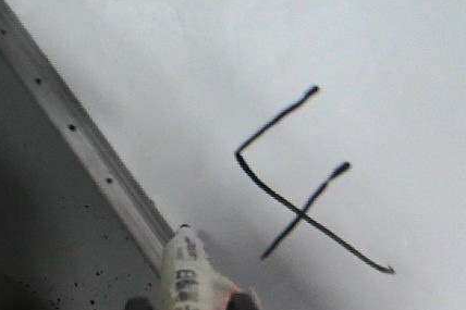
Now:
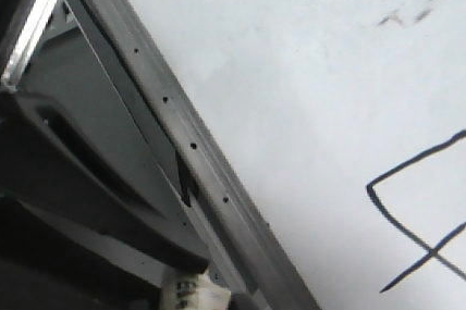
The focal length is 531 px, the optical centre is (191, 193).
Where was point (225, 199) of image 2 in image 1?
[109, 180]
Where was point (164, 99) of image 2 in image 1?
[38, 80]
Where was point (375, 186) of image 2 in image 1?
[242, 153]
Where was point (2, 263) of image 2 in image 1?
moved
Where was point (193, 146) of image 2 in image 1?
[71, 127]
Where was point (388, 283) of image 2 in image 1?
[266, 250]
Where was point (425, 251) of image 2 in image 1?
[294, 214]
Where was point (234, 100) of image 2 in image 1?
[103, 77]
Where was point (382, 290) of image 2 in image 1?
[262, 258]
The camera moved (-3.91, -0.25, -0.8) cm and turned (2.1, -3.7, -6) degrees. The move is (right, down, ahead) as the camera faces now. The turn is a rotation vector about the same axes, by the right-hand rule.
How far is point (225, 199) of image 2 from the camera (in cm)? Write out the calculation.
Match in image 1: (109, 180)
Lens distortion: small
With the camera's turn undone = (109, 180) rotated by (-2.1, 3.7, 6) degrees = (145, 193)
Shift in x = 145 − 225 = -80 px
Pixels from centre = 145 − 191 = -46 px
Depth = (focal length × move right − pixels from centre × move ahead) ÷ shift = (531 × (-3.91) − (-46) × (-0.8)) ÷ (-80) = (-2076.21 − 36.8) ÷ (-80) = -2113.01 ÷ (-80) = 26.4 cm
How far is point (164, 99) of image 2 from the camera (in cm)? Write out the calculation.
Match in image 1: (38, 80)
Lens distortion: small
With the camera's turn undone = (38, 80) rotated by (-2.1, 3.7, 6) degrees = (87, 89)
Shift in x = 87 − 164 = -77 px
Pixels from centre = 87 − 191 = -104 px
Depth = (focal length × move right − pixels from centre × move ahead) ÷ shift = (531 × (-3.91) − (-104) × (-0.8)) ÷ (-77) = (-2076.21 − 83.2) ÷ (-77) = -2159.41 ÷ (-77) = 28.0 cm
